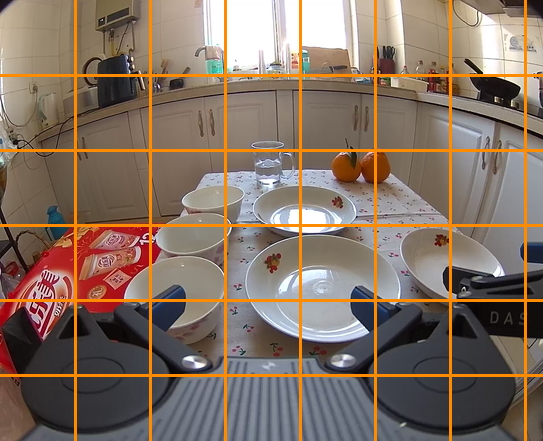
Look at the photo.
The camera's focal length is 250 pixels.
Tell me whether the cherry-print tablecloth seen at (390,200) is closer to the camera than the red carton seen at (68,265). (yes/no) no
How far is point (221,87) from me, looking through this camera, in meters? 1.097 m
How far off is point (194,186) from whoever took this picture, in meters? 1.398 m
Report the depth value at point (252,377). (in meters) 0.052 m
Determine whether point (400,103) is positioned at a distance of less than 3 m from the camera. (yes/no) yes
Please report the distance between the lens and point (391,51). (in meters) 1.321 m
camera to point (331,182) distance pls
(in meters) 0.629 m
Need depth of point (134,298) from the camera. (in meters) 0.236 m
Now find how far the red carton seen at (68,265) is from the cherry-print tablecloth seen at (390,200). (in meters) 0.714 m
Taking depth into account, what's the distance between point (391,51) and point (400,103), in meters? 0.586 m
